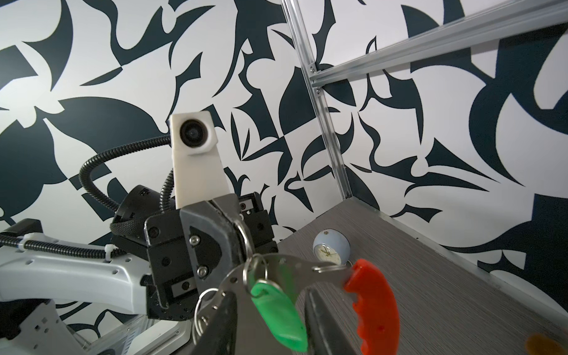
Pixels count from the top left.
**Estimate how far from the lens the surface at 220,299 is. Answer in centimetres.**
Around 10.3 centimetres.

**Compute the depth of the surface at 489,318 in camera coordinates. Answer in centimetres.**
Around 36.3 centimetres.

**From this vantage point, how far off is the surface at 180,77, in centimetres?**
Around 55.6 centimetres.

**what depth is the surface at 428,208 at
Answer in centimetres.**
Around 51.2 centimetres.

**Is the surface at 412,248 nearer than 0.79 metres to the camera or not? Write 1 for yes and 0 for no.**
1

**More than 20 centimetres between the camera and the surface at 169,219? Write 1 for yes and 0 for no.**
0

